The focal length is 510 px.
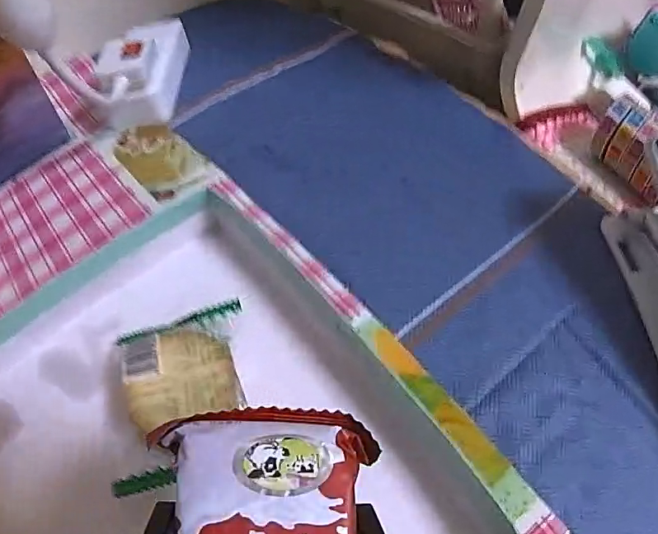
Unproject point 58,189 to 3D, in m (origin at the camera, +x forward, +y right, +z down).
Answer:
(0.312, -0.181, -0.061)

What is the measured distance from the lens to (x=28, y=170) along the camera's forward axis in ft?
1.08

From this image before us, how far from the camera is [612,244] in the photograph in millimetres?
271

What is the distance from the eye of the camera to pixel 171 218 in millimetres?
256

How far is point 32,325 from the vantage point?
23.1 centimetres

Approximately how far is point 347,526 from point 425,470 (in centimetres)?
11.0

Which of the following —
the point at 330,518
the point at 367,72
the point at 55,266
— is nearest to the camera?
the point at 330,518

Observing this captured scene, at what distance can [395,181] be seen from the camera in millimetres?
299

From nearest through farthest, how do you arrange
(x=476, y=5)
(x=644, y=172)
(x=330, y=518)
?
(x=330, y=518)
(x=644, y=172)
(x=476, y=5)

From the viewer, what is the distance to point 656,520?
179 mm

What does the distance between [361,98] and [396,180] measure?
0.288ft

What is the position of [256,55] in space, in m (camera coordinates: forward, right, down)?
(0.395, -0.053, -0.179)

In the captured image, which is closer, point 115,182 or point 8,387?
point 8,387

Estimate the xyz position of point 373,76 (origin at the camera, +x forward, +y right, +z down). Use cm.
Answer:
(36.8, 3.7, -14.7)

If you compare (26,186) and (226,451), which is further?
(26,186)

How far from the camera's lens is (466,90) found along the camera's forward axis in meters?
0.43

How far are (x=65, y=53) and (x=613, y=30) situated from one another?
494 millimetres

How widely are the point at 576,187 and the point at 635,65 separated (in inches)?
7.43

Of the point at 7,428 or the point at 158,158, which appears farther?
the point at 158,158

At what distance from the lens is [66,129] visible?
338 millimetres

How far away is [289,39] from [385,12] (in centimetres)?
10.7

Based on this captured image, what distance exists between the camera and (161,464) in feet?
0.65

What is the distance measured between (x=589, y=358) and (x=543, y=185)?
11.9cm
